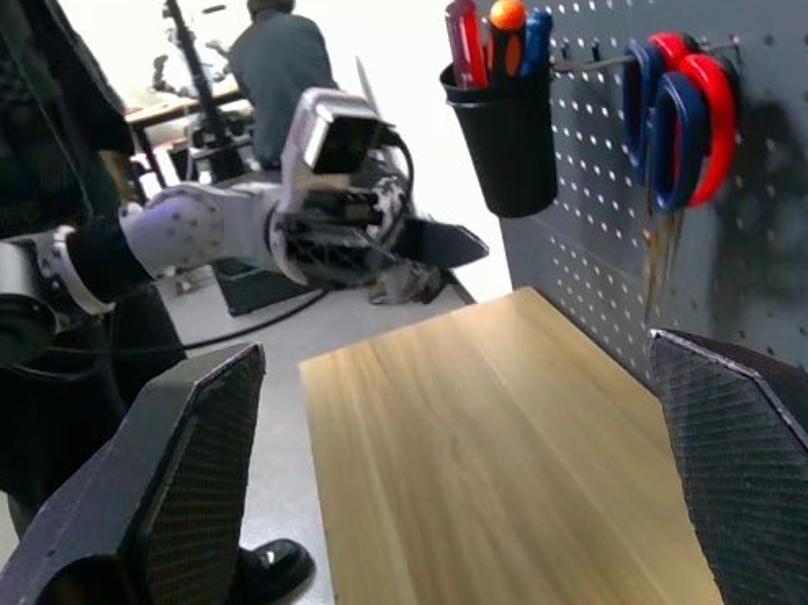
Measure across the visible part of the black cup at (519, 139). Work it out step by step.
True size ≈ 6.2 cm
Opposite edges: (466, 143), (551, 137)
Apparent size = √((551 - 466)² + (143 - 137)²) = 85 px
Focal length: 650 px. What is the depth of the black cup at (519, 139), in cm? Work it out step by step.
Depth = focal length · true size / apparent size = 650 · 6.2 / 85 = 47.4 cm
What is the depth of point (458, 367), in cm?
66.4
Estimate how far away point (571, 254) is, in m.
0.619
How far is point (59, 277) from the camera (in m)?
0.457
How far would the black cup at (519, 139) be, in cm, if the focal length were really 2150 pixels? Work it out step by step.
Depth = focal length · true size / apparent size = 2150 · 6.2 / 85 = 156.8 cm
